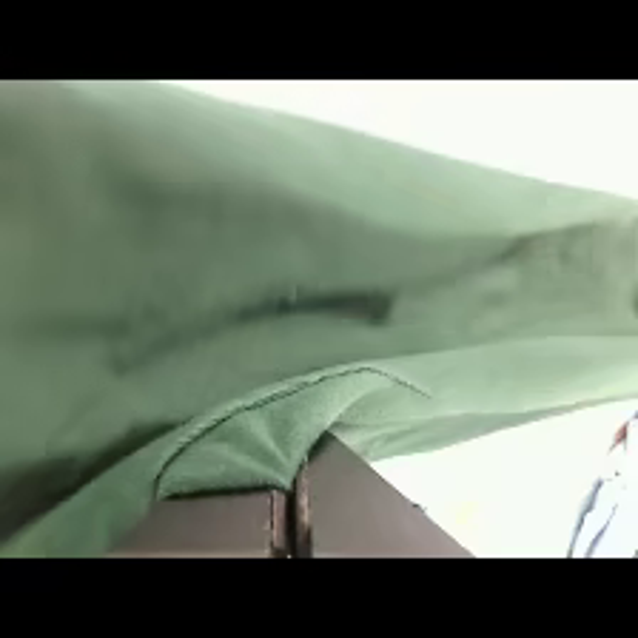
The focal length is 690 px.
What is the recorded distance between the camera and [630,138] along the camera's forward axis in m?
0.464

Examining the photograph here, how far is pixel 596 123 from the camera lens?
1.396 ft

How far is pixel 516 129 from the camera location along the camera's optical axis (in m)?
0.368

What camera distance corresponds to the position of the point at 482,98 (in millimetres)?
338

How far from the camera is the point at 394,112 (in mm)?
299

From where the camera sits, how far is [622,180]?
1.573 feet

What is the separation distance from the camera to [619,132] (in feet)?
1.477

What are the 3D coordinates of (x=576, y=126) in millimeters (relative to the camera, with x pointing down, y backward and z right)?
(-122, -410, 167)

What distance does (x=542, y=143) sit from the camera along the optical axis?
0.390 meters

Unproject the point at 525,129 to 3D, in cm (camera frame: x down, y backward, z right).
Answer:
(-11.0, -37.4, 12.5)

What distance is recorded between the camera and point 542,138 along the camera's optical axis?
1.275ft
